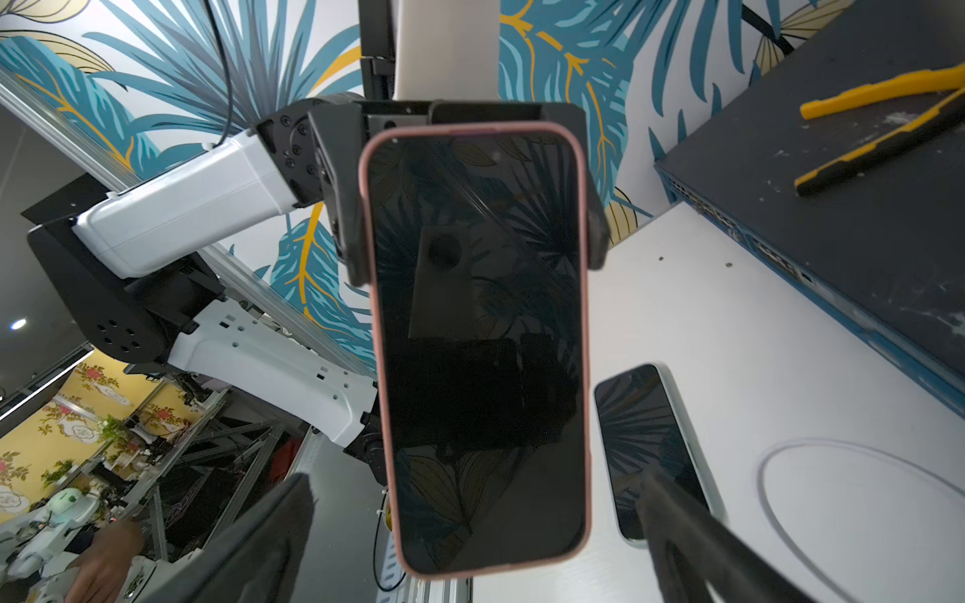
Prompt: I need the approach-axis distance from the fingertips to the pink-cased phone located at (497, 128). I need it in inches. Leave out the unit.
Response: 2.2

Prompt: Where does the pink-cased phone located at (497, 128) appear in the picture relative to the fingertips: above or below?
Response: above

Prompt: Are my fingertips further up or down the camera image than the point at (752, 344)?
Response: down

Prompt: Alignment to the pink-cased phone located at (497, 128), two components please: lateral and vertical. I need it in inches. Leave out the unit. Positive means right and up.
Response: 0.2, 3.3

